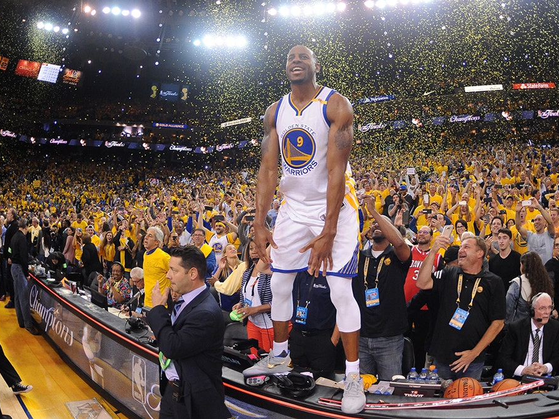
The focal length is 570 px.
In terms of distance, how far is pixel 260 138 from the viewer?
2677cm

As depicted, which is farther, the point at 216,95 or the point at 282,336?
the point at 216,95

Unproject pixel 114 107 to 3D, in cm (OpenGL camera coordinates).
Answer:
(-898, 555, -3148)

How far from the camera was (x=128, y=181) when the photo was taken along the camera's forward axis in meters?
28.7

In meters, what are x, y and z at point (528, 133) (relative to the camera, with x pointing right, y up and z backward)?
(11.91, 3.66, -26.75)

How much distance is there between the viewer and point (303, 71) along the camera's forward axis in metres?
3.07

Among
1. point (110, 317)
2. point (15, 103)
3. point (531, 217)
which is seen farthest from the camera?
point (15, 103)

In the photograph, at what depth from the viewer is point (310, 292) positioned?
4.06 meters

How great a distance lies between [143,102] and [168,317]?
1188 inches

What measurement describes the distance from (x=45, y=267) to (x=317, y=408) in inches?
264

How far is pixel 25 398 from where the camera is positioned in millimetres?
5699

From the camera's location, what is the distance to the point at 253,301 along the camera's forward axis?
14.4 ft

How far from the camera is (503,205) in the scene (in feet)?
26.1

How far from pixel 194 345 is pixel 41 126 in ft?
97.9

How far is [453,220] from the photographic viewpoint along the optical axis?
7.77m

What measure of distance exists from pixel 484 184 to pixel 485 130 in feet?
61.7

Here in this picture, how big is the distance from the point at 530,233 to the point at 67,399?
5.06 metres

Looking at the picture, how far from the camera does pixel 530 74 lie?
27.8 m

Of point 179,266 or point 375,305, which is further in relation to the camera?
point 375,305

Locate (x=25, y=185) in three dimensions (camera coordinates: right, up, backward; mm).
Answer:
(-11129, 1061, -25477)

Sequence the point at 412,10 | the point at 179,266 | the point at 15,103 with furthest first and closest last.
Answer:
1. the point at 15,103
2. the point at 412,10
3. the point at 179,266

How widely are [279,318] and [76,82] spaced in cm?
2842

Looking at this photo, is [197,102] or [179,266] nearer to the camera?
[179,266]
